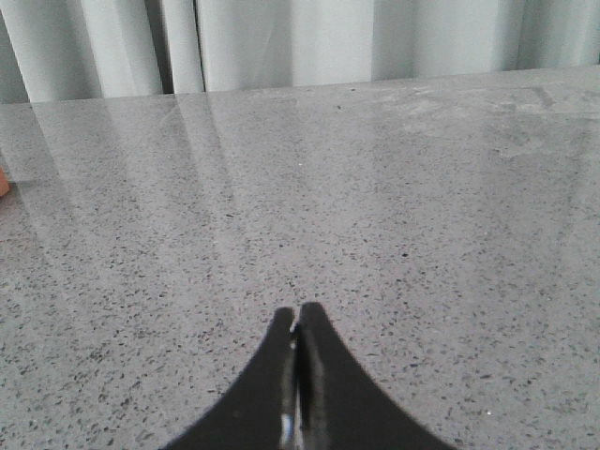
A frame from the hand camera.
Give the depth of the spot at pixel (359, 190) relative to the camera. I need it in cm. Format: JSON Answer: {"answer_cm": 34.4}
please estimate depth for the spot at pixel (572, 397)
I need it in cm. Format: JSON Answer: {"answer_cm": 17.7}
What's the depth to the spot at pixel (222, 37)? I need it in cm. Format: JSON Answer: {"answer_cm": 60.3}
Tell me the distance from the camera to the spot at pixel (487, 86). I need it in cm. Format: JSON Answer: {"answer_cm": 56.1}
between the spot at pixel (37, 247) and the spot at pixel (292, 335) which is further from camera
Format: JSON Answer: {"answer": "spot at pixel (37, 247)"}
